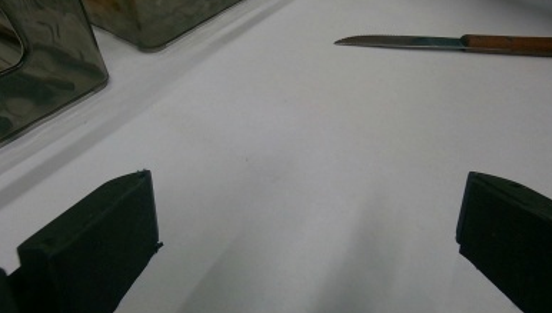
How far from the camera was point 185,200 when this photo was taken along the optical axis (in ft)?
0.465

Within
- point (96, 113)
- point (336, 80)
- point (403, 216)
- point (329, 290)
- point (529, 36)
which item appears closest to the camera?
point (329, 290)

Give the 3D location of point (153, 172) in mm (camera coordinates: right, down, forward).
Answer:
(-59, 8, 150)

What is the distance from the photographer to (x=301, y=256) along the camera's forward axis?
0.130 m

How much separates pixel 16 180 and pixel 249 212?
106 mm

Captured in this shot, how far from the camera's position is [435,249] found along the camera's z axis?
138 mm

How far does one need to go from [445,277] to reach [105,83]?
8.00 inches

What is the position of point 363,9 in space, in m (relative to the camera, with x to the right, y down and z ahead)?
(0.079, -0.132, 0.279)

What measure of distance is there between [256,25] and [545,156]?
213mm

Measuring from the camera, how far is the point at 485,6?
12.29 inches

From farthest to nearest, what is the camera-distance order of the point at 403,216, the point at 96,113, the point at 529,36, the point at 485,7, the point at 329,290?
the point at 485,7 > the point at 529,36 > the point at 96,113 > the point at 403,216 > the point at 329,290

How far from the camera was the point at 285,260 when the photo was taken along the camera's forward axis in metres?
0.128

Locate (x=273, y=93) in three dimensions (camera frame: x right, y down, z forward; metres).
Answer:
(-0.001, -0.039, 0.194)

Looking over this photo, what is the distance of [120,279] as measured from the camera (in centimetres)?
7.2

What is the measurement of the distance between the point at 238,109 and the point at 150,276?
0.101 meters

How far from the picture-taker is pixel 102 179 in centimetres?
14.4

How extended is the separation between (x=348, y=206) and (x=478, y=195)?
0.246 ft

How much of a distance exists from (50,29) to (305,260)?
0.507 ft

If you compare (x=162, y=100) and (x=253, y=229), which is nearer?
(x=253, y=229)

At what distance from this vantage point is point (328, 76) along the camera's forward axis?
21.1 centimetres

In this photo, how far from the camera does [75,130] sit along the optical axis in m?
0.160

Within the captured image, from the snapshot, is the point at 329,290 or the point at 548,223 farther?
the point at 329,290
